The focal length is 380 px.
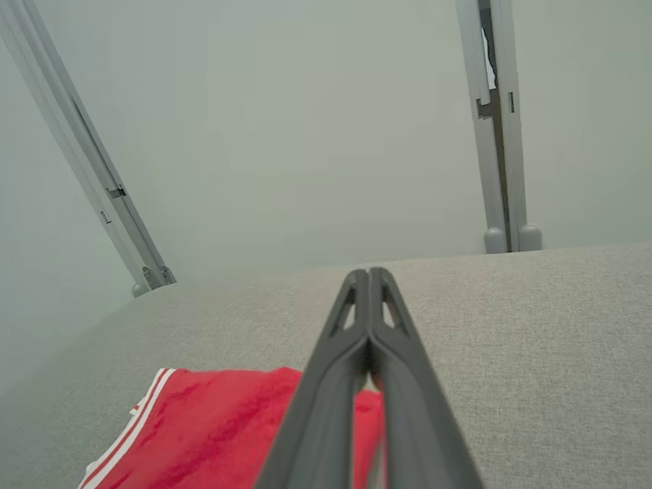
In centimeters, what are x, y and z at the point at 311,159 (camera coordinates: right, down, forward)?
(-3.3, -19.7, 89.1)

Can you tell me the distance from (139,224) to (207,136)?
16.38 inches

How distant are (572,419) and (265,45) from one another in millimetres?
838

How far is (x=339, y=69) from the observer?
77.5 cm

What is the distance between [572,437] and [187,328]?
16.75 inches

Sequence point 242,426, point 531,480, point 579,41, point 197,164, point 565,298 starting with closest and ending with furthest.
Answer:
point 531,480, point 242,426, point 565,298, point 579,41, point 197,164

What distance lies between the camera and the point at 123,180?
3.787 ft

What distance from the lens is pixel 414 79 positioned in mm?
728

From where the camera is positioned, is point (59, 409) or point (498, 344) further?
point (59, 409)

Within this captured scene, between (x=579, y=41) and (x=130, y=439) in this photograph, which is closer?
(x=130, y=439)

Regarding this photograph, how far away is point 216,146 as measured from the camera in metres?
0.977

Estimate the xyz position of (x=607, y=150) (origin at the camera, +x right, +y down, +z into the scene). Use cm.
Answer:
(50.4, -17.0, 64.1)

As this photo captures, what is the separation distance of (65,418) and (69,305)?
0.662 m

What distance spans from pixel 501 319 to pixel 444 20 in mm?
581

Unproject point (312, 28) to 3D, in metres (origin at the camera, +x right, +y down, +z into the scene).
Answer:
(-0.027, -0.429, 0.759)

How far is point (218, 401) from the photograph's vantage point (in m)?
0.288

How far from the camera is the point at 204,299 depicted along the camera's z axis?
56.8 cm

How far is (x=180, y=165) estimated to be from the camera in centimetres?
104.9

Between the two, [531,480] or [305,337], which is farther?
[305,337]

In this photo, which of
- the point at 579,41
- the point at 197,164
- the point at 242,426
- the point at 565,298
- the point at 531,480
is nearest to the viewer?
the point at 531,480

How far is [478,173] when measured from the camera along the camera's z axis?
2.490 ft

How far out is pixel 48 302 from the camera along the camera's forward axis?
0.918 m

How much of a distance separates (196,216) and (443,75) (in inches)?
29.59
